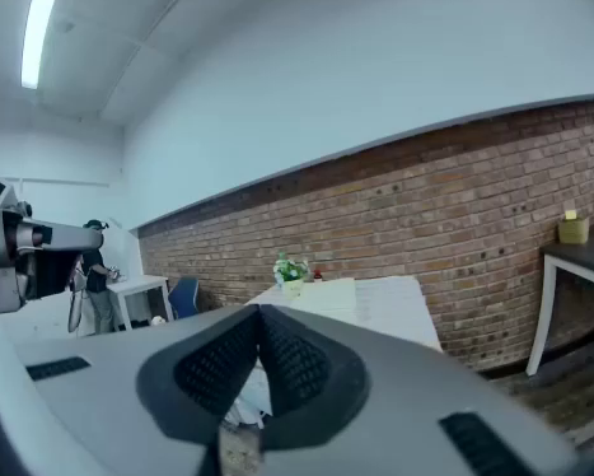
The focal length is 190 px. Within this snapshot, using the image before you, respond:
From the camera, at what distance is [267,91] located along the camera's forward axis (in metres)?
0.995

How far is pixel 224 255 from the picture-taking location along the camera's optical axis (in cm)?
145.8

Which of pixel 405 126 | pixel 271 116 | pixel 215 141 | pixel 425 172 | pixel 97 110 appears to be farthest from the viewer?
pixel 97 110

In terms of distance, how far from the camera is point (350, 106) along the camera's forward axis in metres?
0.835

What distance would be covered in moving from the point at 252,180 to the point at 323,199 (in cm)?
44.4

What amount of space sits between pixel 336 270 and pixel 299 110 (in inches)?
36.65

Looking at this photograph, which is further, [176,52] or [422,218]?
[176,52]

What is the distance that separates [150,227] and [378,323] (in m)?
2.522

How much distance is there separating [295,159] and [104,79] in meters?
2.624

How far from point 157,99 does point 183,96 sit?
2.209 feet

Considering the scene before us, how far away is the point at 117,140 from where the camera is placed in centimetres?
192.3

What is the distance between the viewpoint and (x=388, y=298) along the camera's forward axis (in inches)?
30.93

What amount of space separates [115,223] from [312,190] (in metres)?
2.734

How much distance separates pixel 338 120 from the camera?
0.868 meters

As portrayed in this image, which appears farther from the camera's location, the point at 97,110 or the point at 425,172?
the point at 97,110

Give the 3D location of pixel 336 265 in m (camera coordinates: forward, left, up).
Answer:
(1.112, -0.224, -0.156)

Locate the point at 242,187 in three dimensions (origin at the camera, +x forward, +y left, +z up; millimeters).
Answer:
(1226, 366, 337)

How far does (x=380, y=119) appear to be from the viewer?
31.14 inches

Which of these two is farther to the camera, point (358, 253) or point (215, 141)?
point (215, 141)

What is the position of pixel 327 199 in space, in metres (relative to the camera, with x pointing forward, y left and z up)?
(1.091, -0.178, 0.218)

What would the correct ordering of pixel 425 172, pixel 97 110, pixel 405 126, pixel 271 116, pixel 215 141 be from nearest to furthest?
1. pixel 405 126
2. pixel 425 172
3. pixel 271 116
4. pixel 215 141
5. pixel 97 110

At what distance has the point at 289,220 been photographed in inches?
47.31

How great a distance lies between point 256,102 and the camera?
103.6 centimetres
